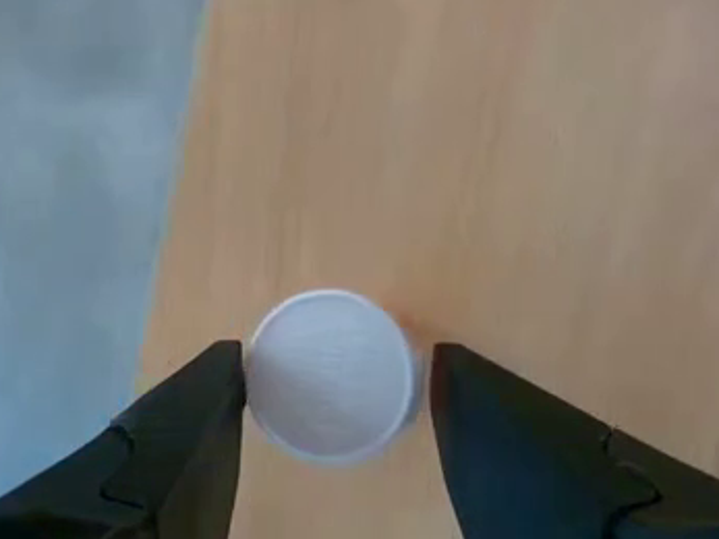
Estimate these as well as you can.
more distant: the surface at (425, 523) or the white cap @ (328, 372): surface at (425, 523)
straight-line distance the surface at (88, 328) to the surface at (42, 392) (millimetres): 142
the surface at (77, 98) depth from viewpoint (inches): 43.7
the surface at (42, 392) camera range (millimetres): 1114
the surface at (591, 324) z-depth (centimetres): 15.1
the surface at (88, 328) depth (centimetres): 110.8
